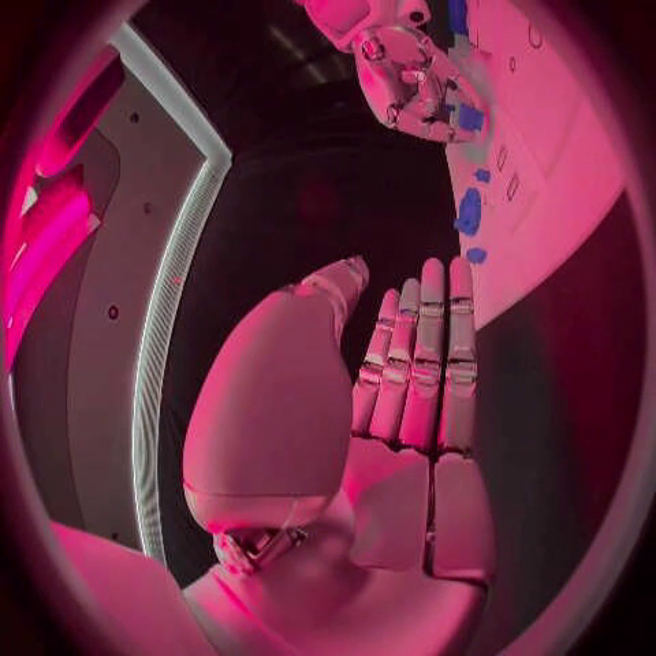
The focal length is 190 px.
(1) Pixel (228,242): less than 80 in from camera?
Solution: Yes
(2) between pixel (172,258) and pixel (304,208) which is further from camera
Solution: pixel (172,258)
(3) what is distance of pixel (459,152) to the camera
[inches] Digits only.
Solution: 9.2
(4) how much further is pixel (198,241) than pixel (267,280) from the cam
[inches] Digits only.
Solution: 14.1
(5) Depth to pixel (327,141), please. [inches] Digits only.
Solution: 35.5
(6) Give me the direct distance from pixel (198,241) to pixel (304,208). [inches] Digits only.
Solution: 38.0
